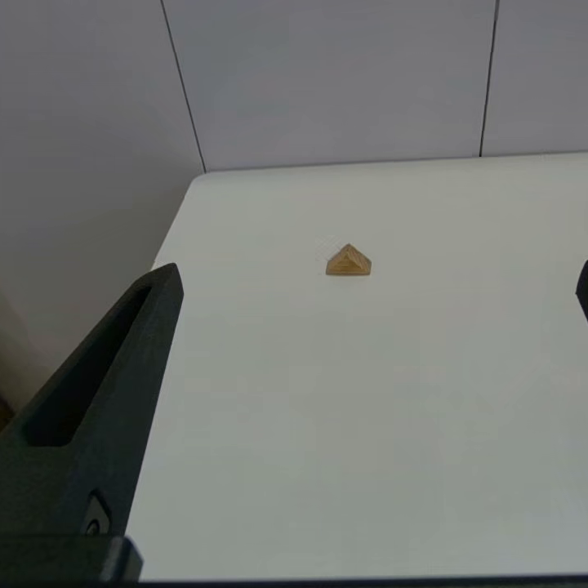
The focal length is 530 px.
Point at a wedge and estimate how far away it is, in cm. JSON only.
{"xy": [349, 261], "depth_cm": 56.3}
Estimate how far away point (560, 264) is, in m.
0.564
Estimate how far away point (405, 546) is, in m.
0.349
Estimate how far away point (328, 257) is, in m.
0.590
